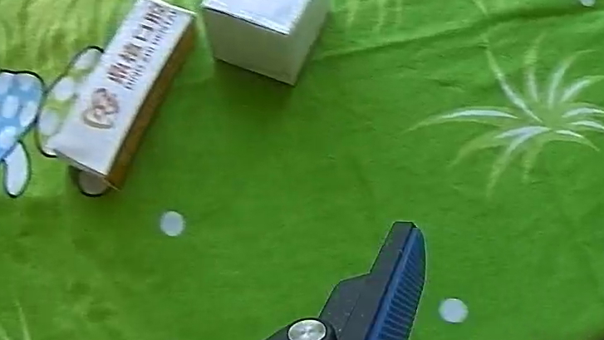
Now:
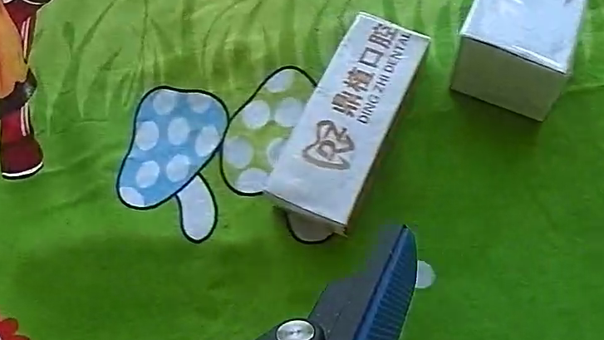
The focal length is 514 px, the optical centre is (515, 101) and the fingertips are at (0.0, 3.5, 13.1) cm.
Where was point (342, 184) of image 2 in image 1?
[107, 141]
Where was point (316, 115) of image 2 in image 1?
[95, 84]
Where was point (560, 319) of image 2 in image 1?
[295, 271]
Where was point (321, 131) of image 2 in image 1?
[96, 97]
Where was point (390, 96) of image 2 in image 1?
[153, 65]
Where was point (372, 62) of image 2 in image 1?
[144, 37]
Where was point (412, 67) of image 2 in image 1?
[175, 40]
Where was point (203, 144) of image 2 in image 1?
[25, 116]
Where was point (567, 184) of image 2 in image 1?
[313, 144]
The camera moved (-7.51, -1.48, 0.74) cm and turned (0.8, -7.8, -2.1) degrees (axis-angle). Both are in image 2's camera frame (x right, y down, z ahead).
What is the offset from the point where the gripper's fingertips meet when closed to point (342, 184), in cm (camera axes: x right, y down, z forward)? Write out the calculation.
Match in image 1: (107, 141)
Lens distortion: too large to triangulate
Depth by eye ≈ 15.7 cm
Right of the camera ≈ -5.5 cm
Down from the camera ≈ 2.7 cm
Offset = (right, down, depth) - fingertips = (-5.5, 2.7, 15.7) - (0.0, 3.5, 13.1) = (-5.5, -0.8, 2.6) cm
Is that point where the fingertips would close? no
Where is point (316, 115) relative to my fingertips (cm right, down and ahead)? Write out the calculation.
Match in image 1: (95, 84)
Lens distortion: too large to triangulate
Depth by eye ≈ 16.6 cm
Right of the camera ≈ -6.8 cm
Down from the camera ≈ 0.5 cm
Offset = (right, down, depth) - fingertips = (-6.8, 0.5, 16.6) - (0.0, 3.5, 13.1) = (-6.8, -3.0, 3.5) cm
Is that point where the fingertips would close? no
